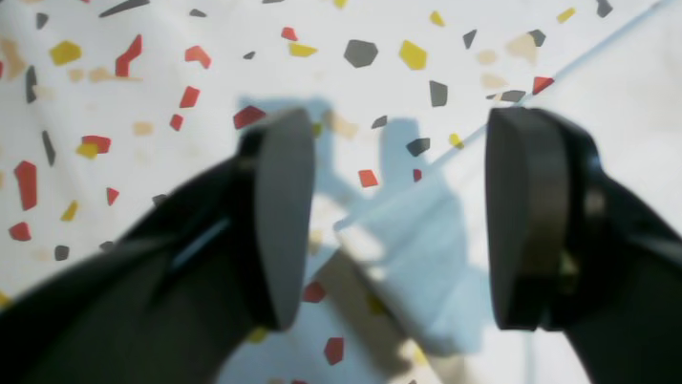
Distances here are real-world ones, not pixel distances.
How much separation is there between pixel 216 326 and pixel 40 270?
7.47 inches

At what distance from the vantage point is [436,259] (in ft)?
0.713

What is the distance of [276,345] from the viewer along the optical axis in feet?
0.738

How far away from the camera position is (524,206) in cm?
8.4

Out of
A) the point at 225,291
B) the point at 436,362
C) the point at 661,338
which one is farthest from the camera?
the point at 436,362

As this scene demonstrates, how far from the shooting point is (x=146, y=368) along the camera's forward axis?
0.073m

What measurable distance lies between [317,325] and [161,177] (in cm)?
9.4

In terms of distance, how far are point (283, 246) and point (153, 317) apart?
0.032 m

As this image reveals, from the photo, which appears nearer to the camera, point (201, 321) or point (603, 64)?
point (201, 321)

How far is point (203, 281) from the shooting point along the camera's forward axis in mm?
84

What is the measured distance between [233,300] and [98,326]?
1.19 inches

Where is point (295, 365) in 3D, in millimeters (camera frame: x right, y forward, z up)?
(-18, 223, -73)

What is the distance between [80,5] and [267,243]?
209mm

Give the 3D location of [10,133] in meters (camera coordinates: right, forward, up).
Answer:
(-0.144, 0.250, 0.026)

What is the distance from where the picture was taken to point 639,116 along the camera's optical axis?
21.3cm

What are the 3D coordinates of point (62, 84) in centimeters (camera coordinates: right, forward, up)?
(-12.2, 24.9, 4.8)

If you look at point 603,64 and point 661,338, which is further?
point 603,64

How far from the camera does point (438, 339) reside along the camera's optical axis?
0.213 m

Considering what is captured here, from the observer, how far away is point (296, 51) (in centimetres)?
23.6

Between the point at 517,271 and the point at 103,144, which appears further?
the point at 103,144

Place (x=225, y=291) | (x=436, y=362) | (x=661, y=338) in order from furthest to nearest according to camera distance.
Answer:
(x=436, y=362), (x=225, y=291), (x=661, y=338)

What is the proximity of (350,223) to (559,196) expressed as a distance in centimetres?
14.9

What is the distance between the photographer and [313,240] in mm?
227
